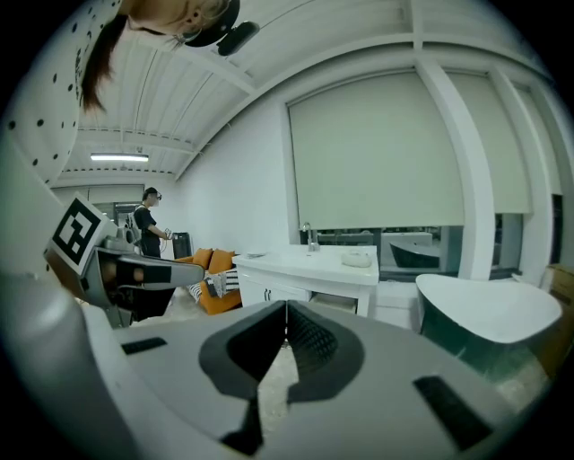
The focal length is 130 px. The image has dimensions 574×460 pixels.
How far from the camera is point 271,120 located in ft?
4.318

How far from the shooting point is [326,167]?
1.217 meters

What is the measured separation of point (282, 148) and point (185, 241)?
318.7cm

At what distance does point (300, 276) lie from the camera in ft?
2.462

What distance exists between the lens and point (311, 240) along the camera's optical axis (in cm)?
112.2

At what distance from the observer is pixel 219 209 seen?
2.025m

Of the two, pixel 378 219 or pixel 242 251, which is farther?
pixel 242 251

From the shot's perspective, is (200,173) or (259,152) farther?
(200,173)

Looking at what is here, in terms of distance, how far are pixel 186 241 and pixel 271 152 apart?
10.029 feet

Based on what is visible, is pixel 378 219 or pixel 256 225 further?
pixel 256 225

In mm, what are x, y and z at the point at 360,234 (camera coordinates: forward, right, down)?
(1660, 942, 35)

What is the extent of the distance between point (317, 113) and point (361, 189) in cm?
97.7

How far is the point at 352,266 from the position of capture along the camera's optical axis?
710mm

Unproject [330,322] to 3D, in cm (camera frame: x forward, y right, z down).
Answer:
(6.1, 2.2, 4.8)

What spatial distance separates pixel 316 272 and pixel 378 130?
4.286 feet

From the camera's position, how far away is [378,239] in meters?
1.065

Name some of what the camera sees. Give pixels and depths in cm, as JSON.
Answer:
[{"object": "open drawer", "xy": [339, 305], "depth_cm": 69.9}]

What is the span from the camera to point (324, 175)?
124.5 centimetres
